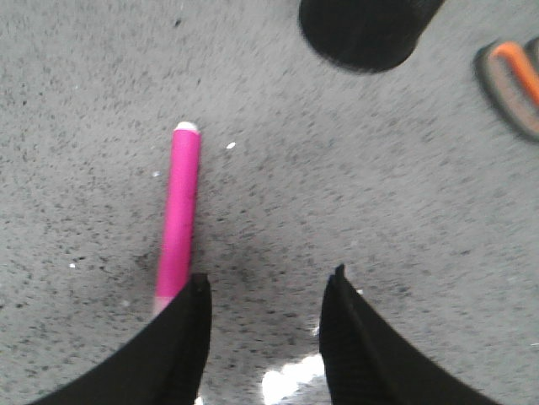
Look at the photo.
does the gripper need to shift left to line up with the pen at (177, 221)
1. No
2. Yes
2
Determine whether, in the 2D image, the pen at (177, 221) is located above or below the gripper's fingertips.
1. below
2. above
2
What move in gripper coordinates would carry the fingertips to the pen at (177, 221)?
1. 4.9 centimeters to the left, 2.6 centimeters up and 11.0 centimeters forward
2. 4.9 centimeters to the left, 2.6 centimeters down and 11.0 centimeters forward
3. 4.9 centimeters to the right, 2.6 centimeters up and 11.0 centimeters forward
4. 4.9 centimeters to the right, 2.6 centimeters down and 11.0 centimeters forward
2
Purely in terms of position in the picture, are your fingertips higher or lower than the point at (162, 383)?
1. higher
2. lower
1
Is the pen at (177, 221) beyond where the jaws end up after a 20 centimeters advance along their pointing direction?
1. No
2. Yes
1
